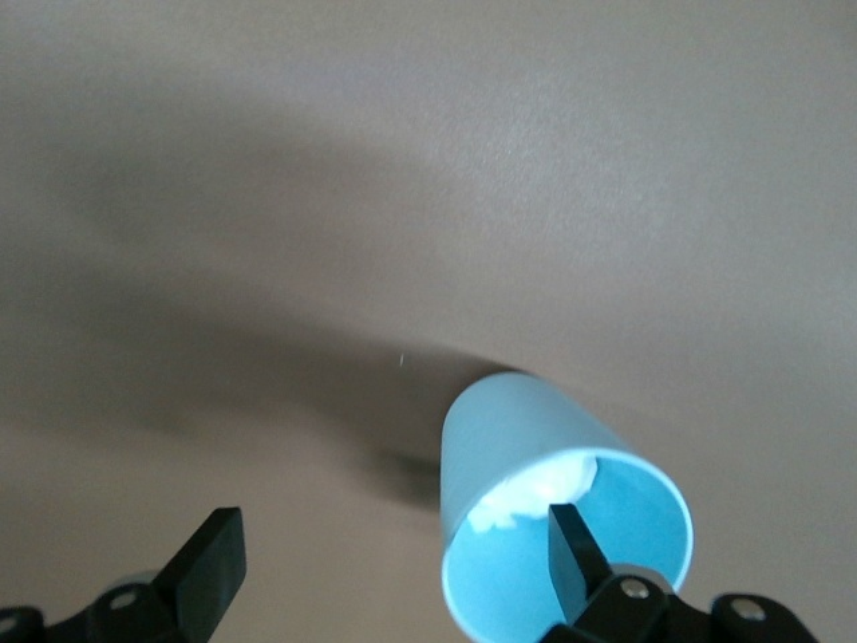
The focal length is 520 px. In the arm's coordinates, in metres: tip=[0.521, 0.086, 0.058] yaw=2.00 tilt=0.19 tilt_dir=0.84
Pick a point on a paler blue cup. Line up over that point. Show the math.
Paler blue cup: at (513, 422)
Going straight down, the gripper lands at: (393, 426)
Offset right in the picture: about 0.040 m
Offset up in the picture: about 0.022 m
Picture right, in the arm's axes = (cos(yaw), sin(yaw)) = (cos(2.00), sin(2.00)) = (-0.416, 0.909)
Picture up, in the arm's axes = (-sin(yaw), cos(yaw)) = (-0.909, -0.416)
Move = offset right * picture right + offset up * picture up = 0.040 * (-0.416, 0.909) + 0.022 * (-0.909, -0.416) = (-0.037, 0.027) m
New position = tip + move = (0.521, 0.086) + (-0.037, 0.027) = (0.484, 0.113) m
Length of the move = sqrt((-0.037)^2 + 0.027^2) = 0.046 m
Already lined up (within 0.02 m)? 0.046 >= 0.02, so no
